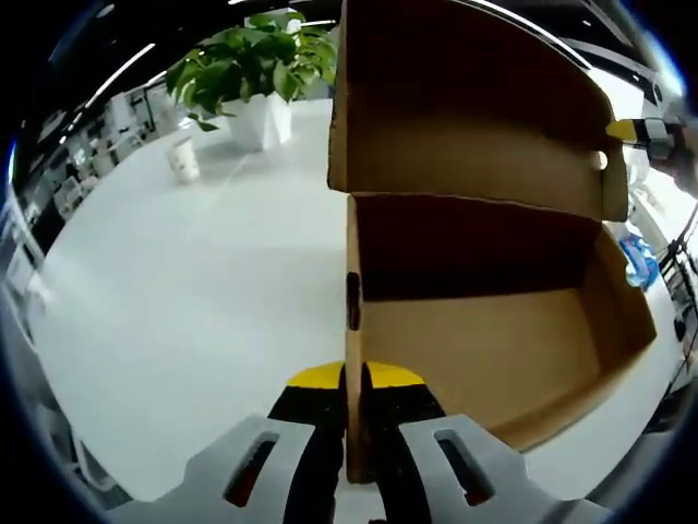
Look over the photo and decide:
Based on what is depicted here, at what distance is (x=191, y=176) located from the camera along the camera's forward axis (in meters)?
0.361

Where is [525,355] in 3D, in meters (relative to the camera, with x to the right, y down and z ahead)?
(0.147, 0.083, 0.149)

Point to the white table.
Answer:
[196,317]

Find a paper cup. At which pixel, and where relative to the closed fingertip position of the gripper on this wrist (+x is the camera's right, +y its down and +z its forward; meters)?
(183, 159), offset (-0.338, -0.249, 0.203)

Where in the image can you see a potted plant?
[256,66]

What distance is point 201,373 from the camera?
0.490ft

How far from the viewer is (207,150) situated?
18.96 inches

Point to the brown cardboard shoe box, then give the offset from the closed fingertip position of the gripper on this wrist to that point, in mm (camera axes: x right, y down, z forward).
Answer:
(491, 338), offset (116, 16, 39)

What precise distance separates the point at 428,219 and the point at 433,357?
102mm

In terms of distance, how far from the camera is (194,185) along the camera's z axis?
0.354 meters

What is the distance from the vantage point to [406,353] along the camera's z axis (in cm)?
16.2

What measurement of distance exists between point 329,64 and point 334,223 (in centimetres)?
37.0

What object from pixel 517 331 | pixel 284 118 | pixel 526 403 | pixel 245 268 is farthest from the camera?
pixel 284 118

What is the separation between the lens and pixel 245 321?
185 mm

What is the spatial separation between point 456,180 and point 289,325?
17.9 centimetres

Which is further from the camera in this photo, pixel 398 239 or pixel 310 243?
pixel 310 243

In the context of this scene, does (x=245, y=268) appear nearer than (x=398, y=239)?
No

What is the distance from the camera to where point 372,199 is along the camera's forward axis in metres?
0.135

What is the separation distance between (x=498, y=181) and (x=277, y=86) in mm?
322

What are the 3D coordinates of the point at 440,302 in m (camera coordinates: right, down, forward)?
(0.072, 0.036, 0.188)

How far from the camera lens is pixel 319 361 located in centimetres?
16.6
